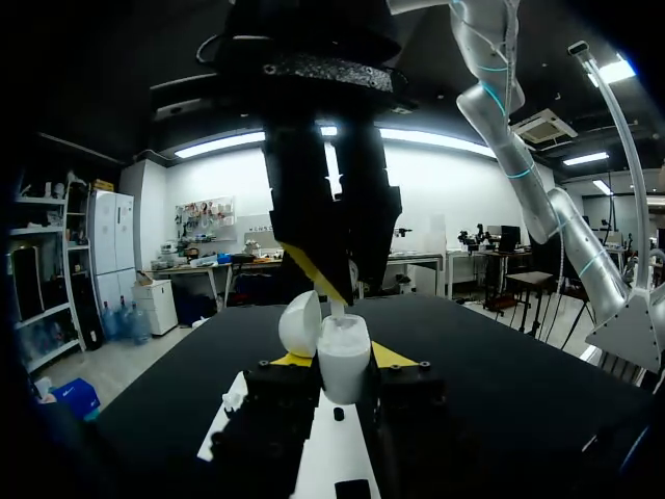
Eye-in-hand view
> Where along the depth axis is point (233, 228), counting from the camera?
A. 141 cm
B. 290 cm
B
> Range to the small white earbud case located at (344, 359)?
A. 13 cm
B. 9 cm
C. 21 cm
B
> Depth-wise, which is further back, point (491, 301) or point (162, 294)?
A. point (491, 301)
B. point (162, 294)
A
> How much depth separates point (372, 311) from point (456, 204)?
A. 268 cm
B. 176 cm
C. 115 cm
A
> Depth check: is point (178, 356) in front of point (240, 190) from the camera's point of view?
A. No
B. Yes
B
